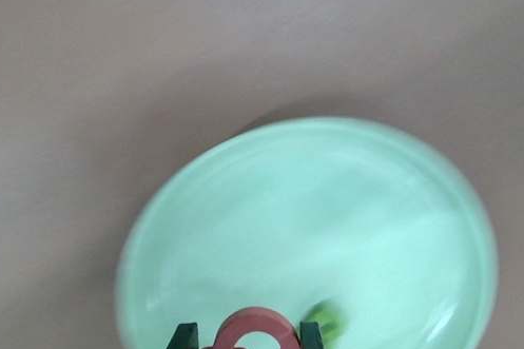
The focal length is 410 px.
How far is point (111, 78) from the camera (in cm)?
20.2
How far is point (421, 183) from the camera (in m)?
0.213
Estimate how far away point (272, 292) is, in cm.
23.9
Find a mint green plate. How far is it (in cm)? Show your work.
Position in the image: (301, 213)
Opposite edges: (132, 230), (495, 266)
Size in the image = sqrt((495 - 132)^2 + (266 - 230)^2) = 365 px
True size ≈ 18.9 cm
Distance = focal length * true size / size in the image = 410 * 18.9 / 365 = 21.2 cm
